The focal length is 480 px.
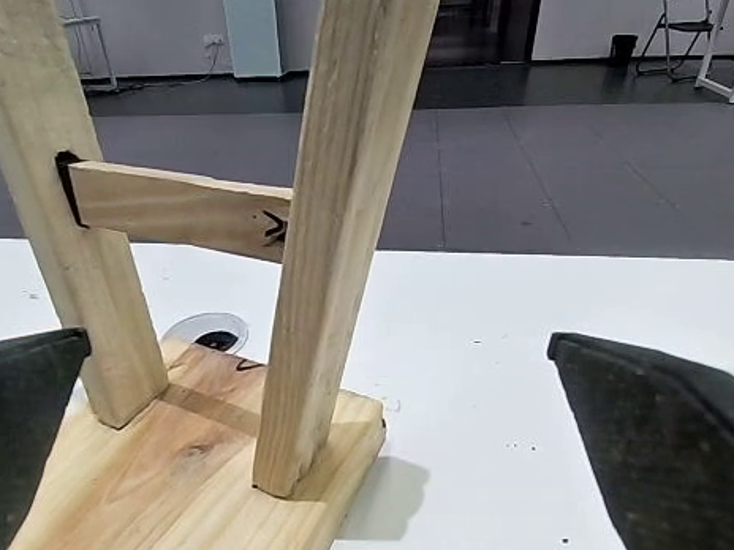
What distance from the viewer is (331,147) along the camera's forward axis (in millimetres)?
125

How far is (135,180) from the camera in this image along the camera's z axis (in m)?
0.163

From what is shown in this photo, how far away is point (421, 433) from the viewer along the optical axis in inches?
9.45

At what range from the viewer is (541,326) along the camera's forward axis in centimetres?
32.0

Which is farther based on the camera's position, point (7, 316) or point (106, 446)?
point (7, 316)

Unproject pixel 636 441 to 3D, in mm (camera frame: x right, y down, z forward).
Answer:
(40, 25, 74)

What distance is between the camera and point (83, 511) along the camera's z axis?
174 millimetres

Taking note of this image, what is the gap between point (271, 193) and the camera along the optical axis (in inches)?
5.78

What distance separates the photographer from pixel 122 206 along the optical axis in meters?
0.170

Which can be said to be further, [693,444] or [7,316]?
[7,316]

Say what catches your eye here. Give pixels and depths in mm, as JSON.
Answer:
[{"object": "seat board", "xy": [165, 541], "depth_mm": 164}]

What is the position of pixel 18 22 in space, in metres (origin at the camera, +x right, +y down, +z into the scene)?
(-0.110, -0.080, 0.149)

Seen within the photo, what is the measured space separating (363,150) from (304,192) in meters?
0.019

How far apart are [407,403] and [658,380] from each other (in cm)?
19.7

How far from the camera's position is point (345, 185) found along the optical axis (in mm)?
127

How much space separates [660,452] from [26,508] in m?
0.096

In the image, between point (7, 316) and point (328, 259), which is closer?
point (328, 259)

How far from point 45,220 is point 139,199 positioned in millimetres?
41
